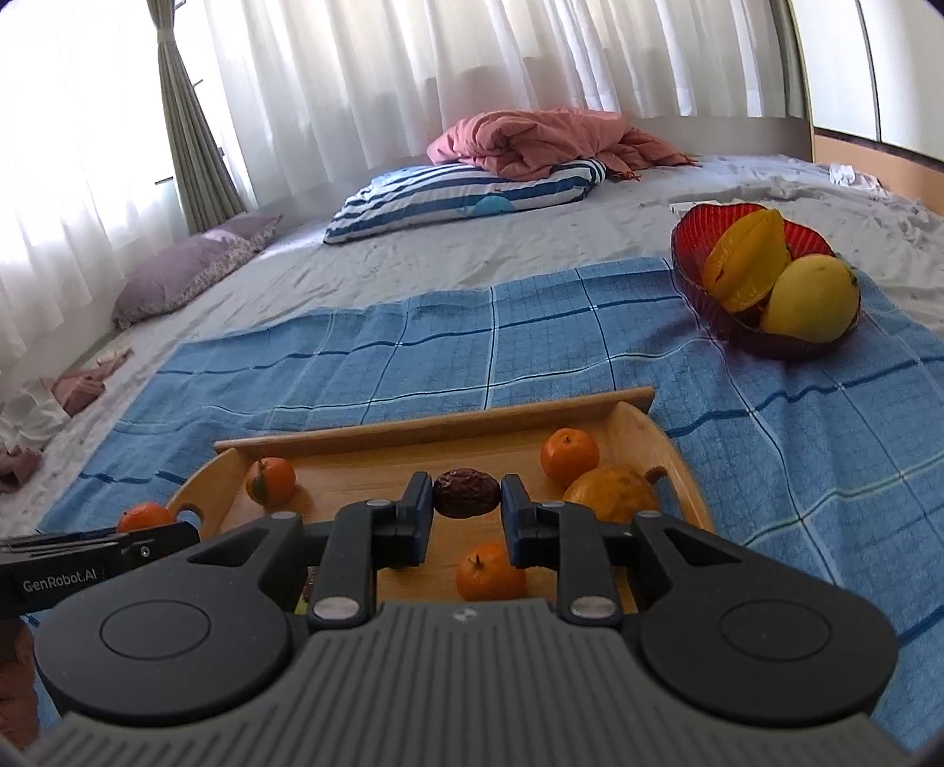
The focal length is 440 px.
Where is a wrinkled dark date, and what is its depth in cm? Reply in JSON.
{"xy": [465, 501], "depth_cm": 13.9}
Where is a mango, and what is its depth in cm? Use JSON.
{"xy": [810, 298], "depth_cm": 28.4}
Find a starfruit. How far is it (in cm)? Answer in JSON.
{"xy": [747, 260], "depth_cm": 35.0}
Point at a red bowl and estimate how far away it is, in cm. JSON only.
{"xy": [708, 224], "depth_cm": 40.7}
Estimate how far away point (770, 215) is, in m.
0.338
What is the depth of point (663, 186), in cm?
92.1
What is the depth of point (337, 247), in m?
1.054
